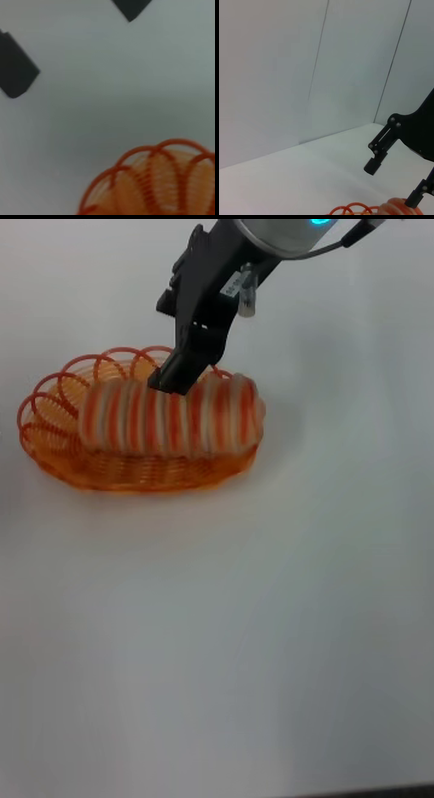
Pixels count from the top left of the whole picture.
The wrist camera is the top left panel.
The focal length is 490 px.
1. I need to know: is the surface at (x=97, y=121) nearer the camera than the basket near (x=128, y=169) is? Format: JSON
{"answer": false}
2. Could you tell me how far apart the surface at (x=97, y=121) and the basket near (x=128, y=169) really are in mm? Format: JSON
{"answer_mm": 62}
3. Say which is more distant from the camera: the surface at (x=49, y=151) or the surface at (x=165, y=10). Format: JSON
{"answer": "surface at (x=165, y=10)"}
4. Say the depth of the surface at (x=203, y=41). (in mm) Format: JSON
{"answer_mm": 366}
